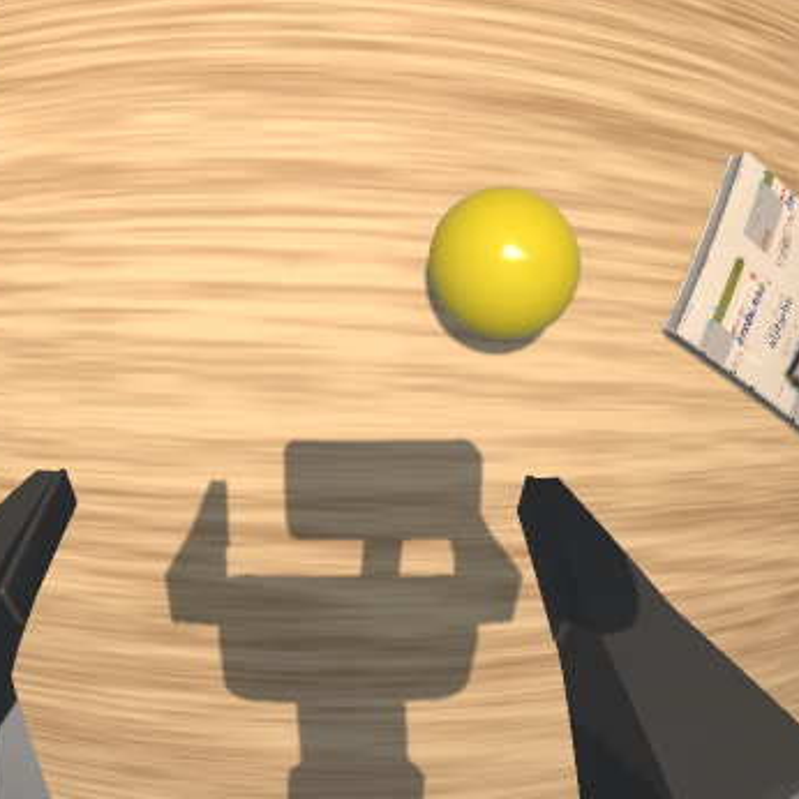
- sideways move to the point at <331, 744>: 0.2 inches to the right.
- the ball lateral side relative to the gripper: Right.
- the book side-to-side offset relative to the gripper: 10.2 inches to the right.
